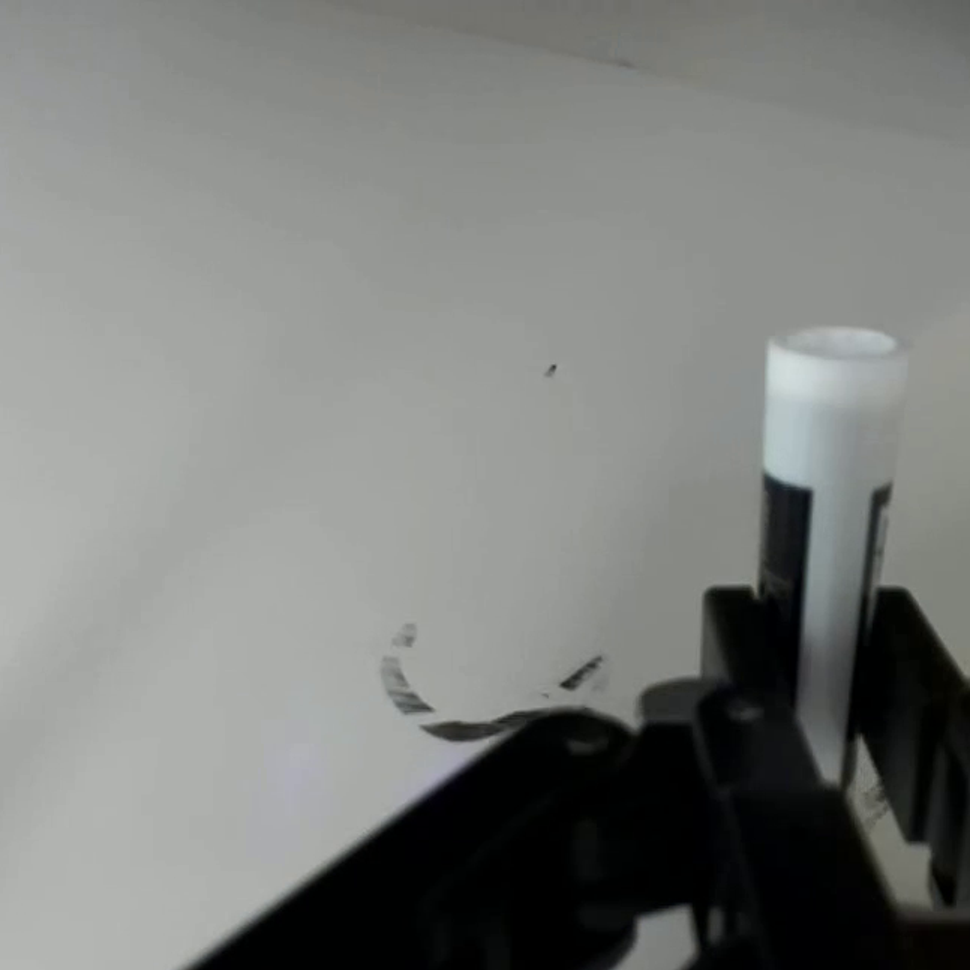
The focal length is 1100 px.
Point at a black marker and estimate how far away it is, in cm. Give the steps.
Pixel: (835, 414)
Edges: (761, 548), (882, 554)
Apparent size = sqrt((882 - 761)^2 + (554 - 548)^2) = 121 px
Real size ≈ 1.6 cm
Depth = focal length * real size / apparent size = 1100 * 1.6 / 121 = 14.5 cm
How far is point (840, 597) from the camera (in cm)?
15.1
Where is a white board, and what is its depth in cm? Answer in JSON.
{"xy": [86, 449], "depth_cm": 27.8}
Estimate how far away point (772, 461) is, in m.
0.149
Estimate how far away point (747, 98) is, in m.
0.542
